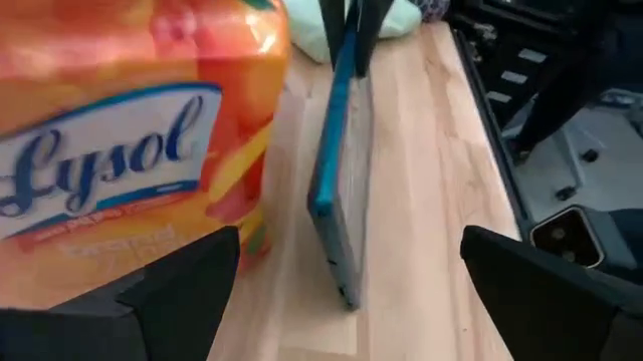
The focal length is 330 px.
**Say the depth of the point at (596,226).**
0.212 meters

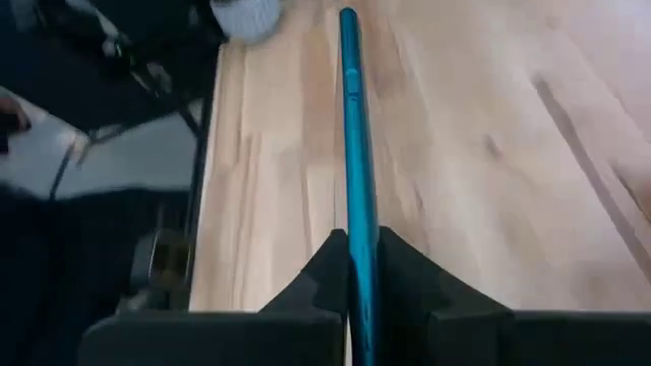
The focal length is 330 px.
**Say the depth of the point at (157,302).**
0.321 meters

